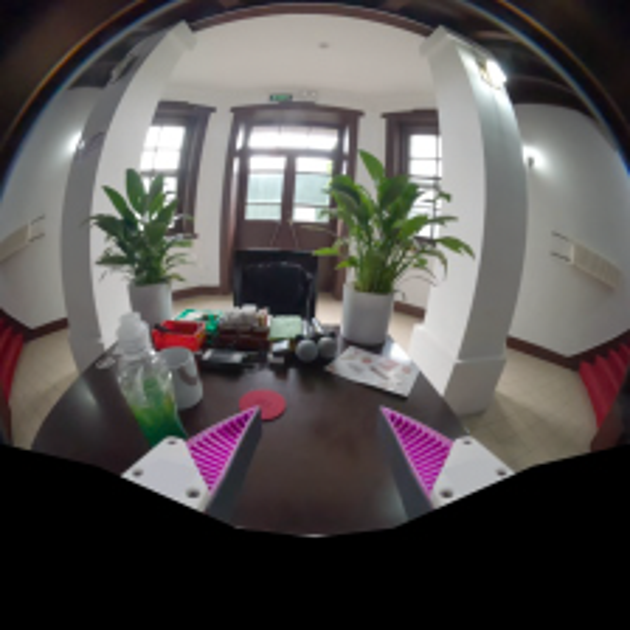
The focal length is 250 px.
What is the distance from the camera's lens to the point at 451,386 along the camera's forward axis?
1.167 meters

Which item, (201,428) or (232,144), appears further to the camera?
(232,144)

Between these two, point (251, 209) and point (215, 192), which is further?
point (251, 209)

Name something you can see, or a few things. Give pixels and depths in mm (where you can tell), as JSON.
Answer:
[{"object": "table", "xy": [310, 445], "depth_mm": 351}, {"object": "clear bottle", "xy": [136, 361]}]

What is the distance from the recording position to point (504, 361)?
113.4 cm

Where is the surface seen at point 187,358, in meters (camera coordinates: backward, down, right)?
(-0.428, 0.088, -0.253)

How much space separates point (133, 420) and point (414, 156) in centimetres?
381.8

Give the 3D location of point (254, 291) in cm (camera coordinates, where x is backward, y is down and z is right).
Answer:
(-111.5, -10.5, -28.8)

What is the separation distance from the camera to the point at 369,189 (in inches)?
119.61

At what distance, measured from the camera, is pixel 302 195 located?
332.1 cm

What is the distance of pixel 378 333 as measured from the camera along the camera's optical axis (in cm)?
70.4

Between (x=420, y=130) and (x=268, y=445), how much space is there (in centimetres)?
382.0

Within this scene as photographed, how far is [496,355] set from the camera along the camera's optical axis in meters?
1.159

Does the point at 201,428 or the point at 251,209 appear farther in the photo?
the point at 251,209

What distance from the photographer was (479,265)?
97.0 centimetres

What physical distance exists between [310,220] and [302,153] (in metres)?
1.076

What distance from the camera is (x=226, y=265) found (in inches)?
128.18

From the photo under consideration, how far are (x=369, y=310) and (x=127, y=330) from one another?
23.21 inches
